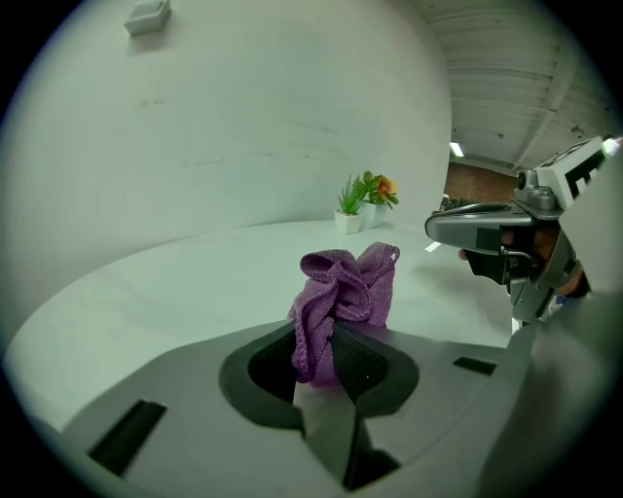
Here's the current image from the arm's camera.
Query: Estimate depth: the cloth at pixel column 345, row 290. [metres]
Result: 0.105 meters
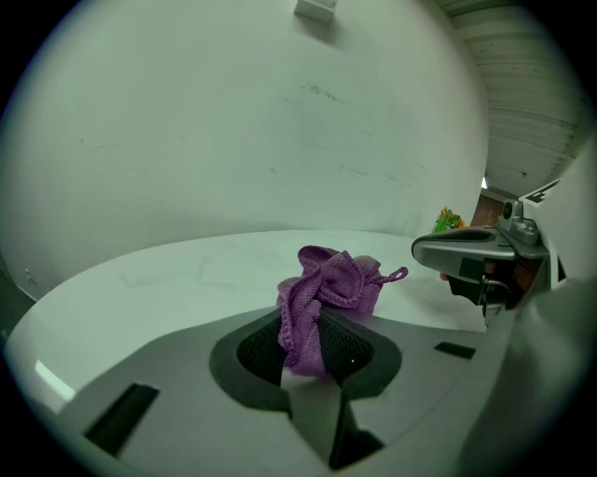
Query: Estimate depth: pixel column 215, row 318. [metres]
Result: 0.103 meters
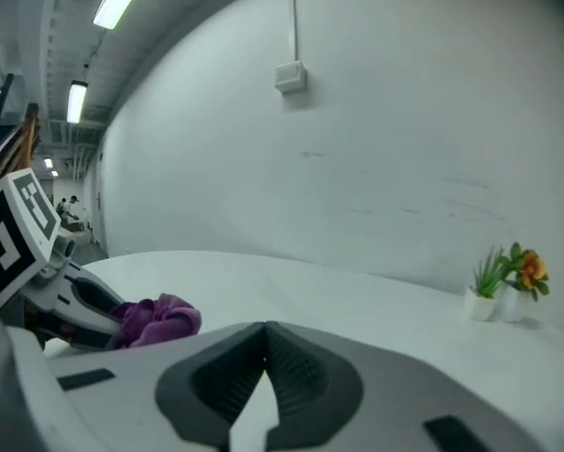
Query: Estimate depth: pixel column 242, row 210. [metres]
Result: 0.602 meters
